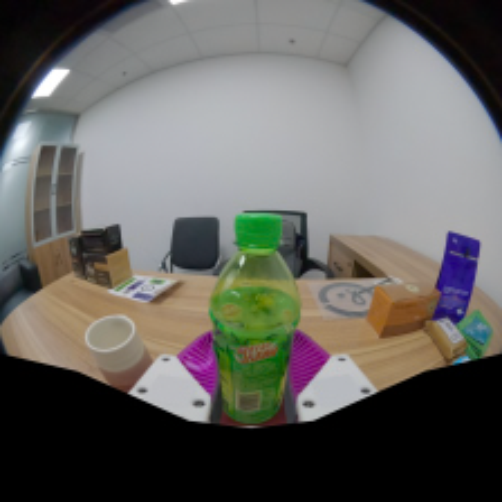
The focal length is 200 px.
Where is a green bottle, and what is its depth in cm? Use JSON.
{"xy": [256, 321], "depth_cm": 9.1}
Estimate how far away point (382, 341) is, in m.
0.25
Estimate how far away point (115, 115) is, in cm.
135.4
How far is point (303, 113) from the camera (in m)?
1.34
